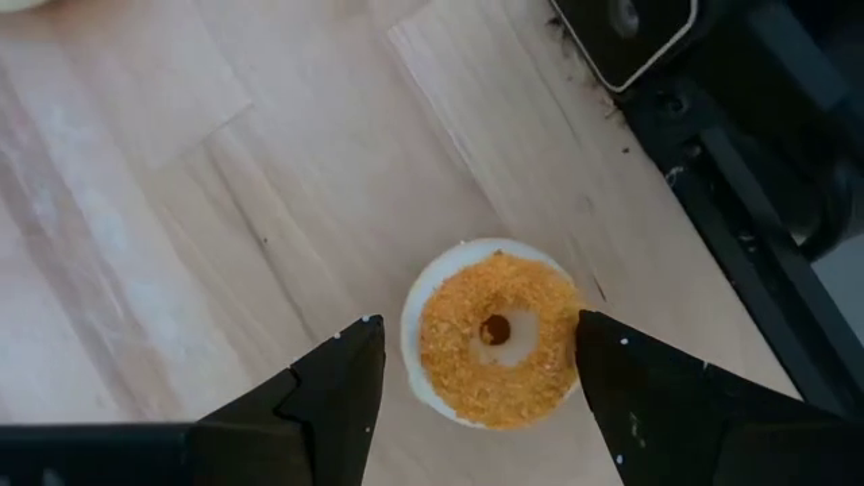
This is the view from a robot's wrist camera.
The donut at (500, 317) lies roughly 0.9 centimetres from the fingertips.
